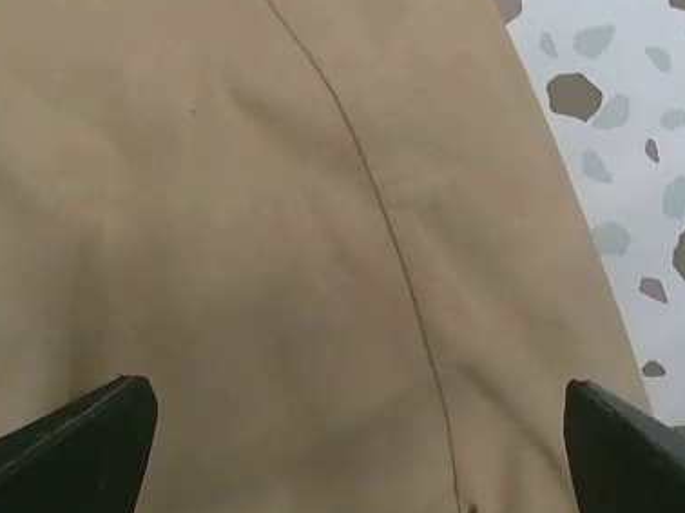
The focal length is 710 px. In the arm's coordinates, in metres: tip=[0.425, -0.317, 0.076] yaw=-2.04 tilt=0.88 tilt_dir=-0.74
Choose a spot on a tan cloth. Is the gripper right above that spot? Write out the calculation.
Tan cloth: at (173, 109)
Where the gripper would land: (302, 362)
Error right in the image ~ -0.035 m
Error up in the image ~ 0.070 m
Image right, in the arm's axes = (cos(yaw), sin(yaw)) = (cos(-2.04), sin(-2.04)) = (-0.452, -0.892)
Image up, in the arm's axes = (-sin(yaw), cos(yaw)) = (0.892, -0.452)
Move = error right * image right + error up * image up = -0.035 * (-0.452, -0.892) + 0.070 * (0.892, -0.452) = (0.078, 0.000) m
Goal = tip + move = (0.425, -0.317) + (0.078, 0.000) = (0.503, -0.317) m
Length of the move = sqrt(0.078**2 + 0.000**2) = 0.078 m
Lined up (within 0.02 m)? 0.078 >= 0.02, so no
